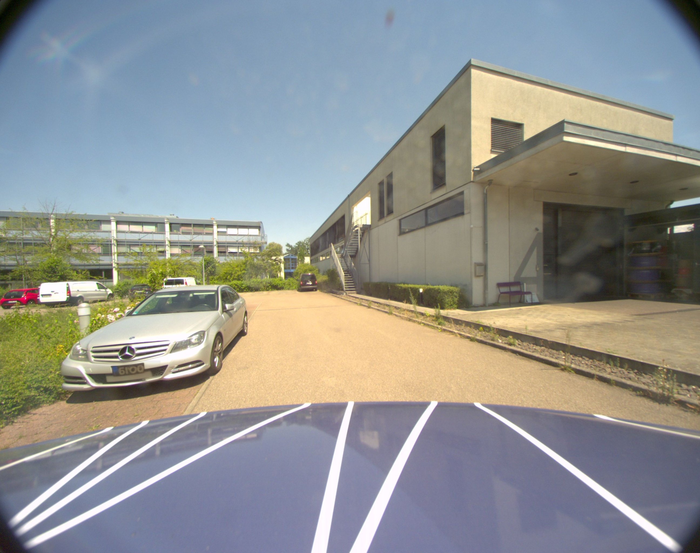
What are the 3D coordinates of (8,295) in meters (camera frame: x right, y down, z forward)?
(-25.65, 1.22, 18.41)

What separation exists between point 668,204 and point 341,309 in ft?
56.9

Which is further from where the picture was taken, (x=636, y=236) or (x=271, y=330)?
(x=636, y=236)

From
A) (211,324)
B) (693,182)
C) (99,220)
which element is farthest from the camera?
(99,220)

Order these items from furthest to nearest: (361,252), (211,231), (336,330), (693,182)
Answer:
1. (211,231)
2. (361,252)
3. (693,182)
4. (336,330)

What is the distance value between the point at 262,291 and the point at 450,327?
2417cm

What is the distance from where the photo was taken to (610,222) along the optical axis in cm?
1193

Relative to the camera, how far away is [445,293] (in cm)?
888

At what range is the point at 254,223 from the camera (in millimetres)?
37348

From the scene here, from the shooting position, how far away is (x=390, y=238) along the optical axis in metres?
15.7

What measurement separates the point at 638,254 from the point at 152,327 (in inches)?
694

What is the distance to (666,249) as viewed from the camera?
1174cm

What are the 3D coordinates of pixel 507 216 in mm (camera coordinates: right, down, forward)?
(6054, -2439, 9538)

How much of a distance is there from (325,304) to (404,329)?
781cm

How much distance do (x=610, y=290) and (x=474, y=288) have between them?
335 inches

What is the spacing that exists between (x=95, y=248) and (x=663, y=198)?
5232 cm

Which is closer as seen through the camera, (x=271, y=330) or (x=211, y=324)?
(x=211, y=324)

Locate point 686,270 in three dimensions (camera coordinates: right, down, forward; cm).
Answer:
(1377, -36, 1010)

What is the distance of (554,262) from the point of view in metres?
10.9

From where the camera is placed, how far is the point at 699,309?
28.4 feet

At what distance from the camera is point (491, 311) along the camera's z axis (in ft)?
29.8

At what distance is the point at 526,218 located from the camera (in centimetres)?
985

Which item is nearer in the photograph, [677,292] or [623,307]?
[623,307]
